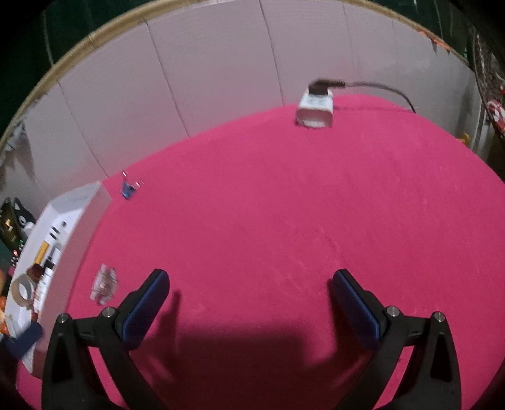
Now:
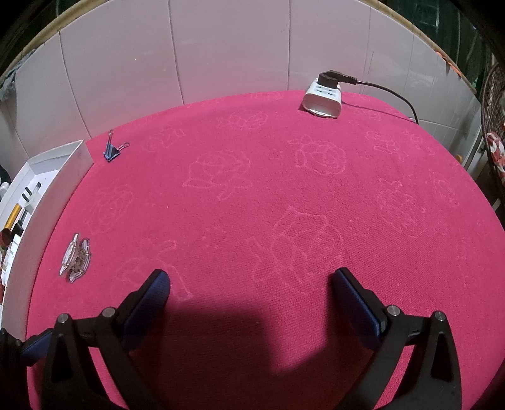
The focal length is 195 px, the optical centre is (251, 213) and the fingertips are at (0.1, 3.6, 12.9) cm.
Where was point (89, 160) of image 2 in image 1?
[108, 198]
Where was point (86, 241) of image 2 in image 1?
[112, 269]
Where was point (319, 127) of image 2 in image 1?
[313, 138]
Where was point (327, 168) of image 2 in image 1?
[322, 178]
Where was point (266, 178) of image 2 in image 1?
[264, 197]
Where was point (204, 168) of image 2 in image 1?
[209, 195]
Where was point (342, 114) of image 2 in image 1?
[335, 121]
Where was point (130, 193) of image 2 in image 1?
[147, 224]
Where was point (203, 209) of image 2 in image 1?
[210, 232]
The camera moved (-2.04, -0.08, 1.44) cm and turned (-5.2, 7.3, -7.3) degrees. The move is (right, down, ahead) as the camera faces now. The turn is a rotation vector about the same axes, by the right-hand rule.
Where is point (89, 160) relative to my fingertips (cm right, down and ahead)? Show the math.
Match in image 1: (108, 198)
Lens distortion: too large to triangulate
Estimated depth ≈ 18.8 cm
Right of the camera ≈ -21.8 cm
Down from the camera ≈ -7.2 cm
From the fingertips = (right, down, depth) - fingertips = (-21.8, -7.2, 18.8) - (0.1, 3.6, 12.9) = (-21.9, -10.8, 5.9) cm
If I closed now, would that point be between the fingertips? no
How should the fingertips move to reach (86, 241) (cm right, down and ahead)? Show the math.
Match in image 1: (112, 269)
Lens distortion: too large to triangulate
Estimated depth ≈ 12.7 cm
Right of the camera ≈ -14.9 cm
Down from the camera ≈ 2.5 cm
From the fingertips = (right, down, depth) - fingertips = (-14.9, 2.5, 12.7) - (0.1, 3.6, 12.9) = (-15.0, -1.1, -0.2) cm
If I closed now, would that point be between the fingertips? no
